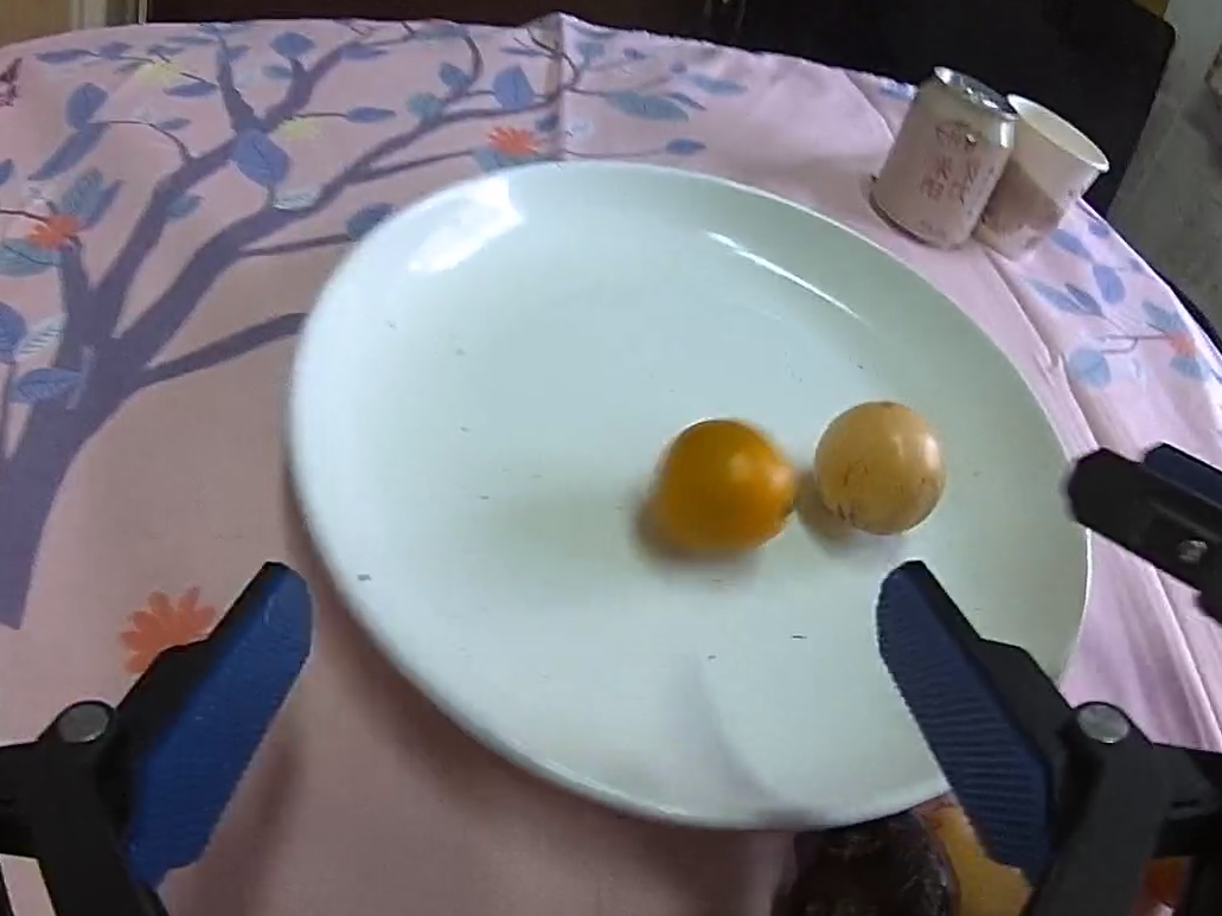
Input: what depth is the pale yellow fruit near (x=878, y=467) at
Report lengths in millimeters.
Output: Approximately 198 millimeters.
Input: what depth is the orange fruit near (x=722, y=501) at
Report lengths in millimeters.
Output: Approximately 180 millimeters.
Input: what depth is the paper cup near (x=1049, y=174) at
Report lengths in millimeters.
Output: Approximately 349 millimeters.
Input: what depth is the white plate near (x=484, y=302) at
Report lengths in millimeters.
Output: Approximately 251 millimeters.
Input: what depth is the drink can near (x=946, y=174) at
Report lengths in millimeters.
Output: Approximately 355 millimeters.
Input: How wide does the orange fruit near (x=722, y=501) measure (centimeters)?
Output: Just about 3.7 centimeters.
